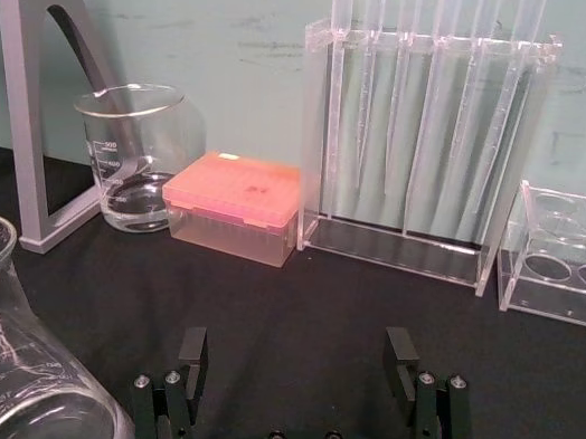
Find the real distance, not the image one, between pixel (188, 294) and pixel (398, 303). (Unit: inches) Around 6.3 inches, point to point.
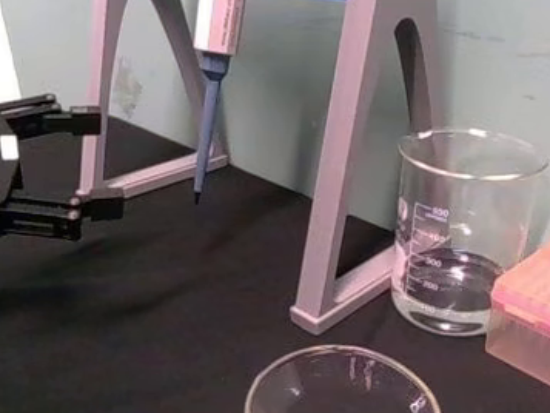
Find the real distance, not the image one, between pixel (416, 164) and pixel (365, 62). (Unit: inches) Around 2.6 inches, point to point.
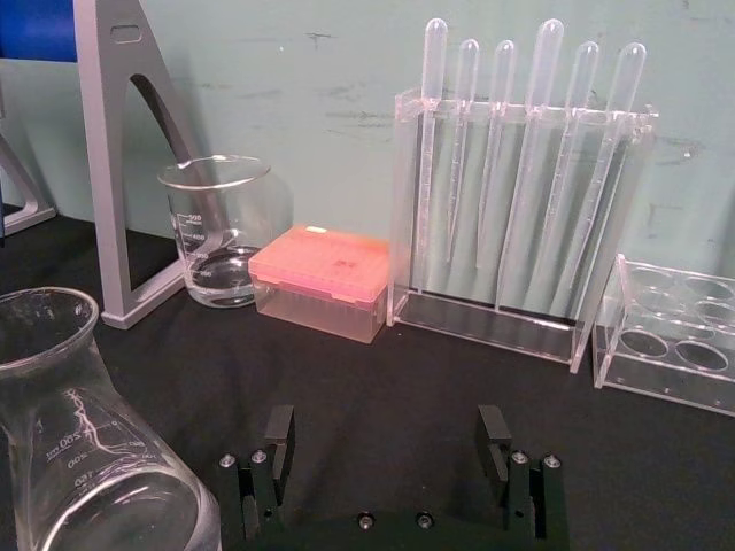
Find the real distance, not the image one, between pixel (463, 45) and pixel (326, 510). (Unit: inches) Around 12.3 inches, point to point.
